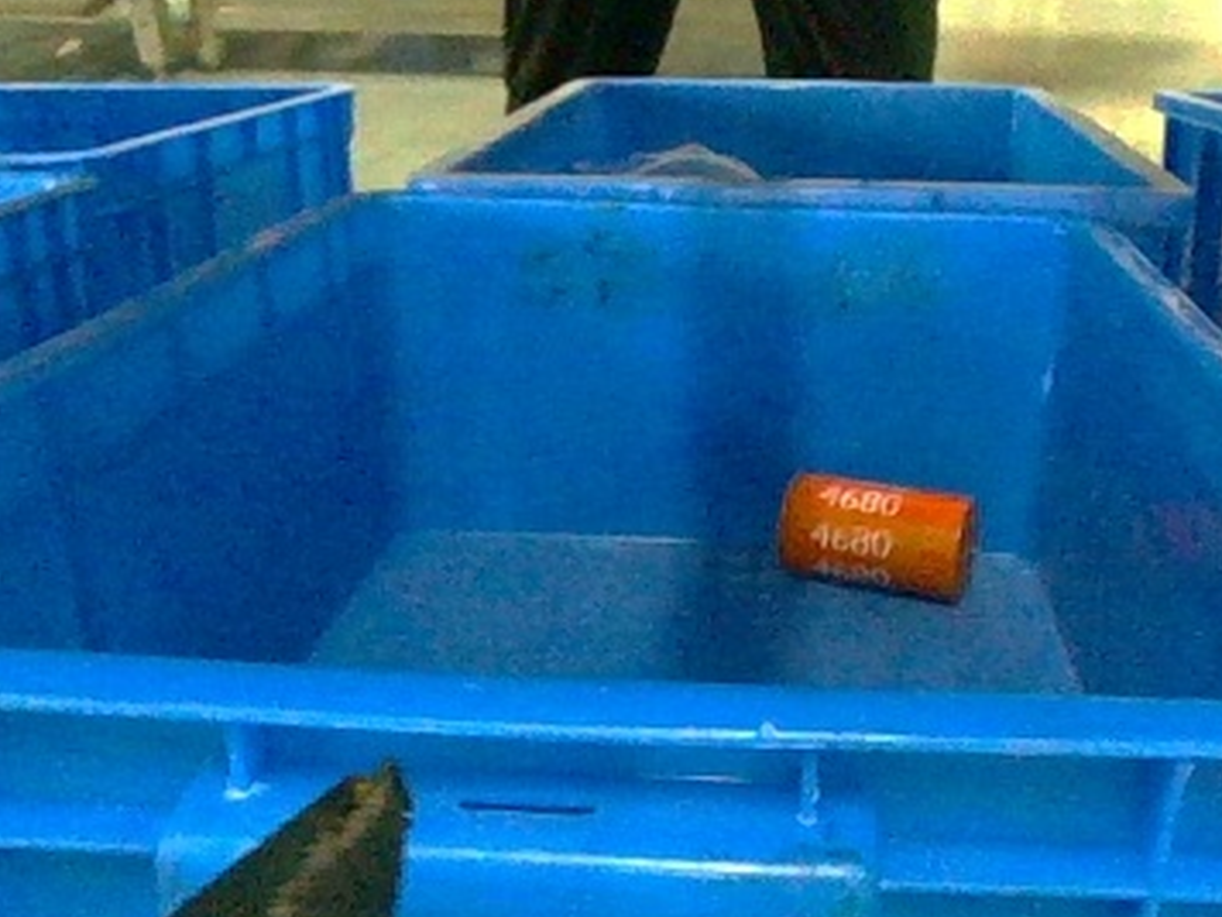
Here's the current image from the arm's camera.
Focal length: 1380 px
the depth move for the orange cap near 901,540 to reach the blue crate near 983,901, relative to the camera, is closer
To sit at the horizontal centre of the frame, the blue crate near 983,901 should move left.
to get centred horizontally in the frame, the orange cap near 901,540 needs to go left.
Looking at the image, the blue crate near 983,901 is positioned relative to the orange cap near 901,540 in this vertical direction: down.
